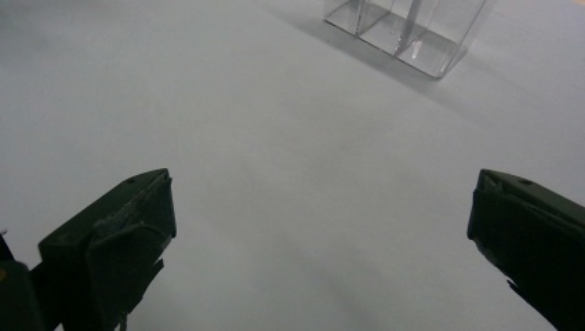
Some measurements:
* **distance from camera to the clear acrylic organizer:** 8.9 inches.
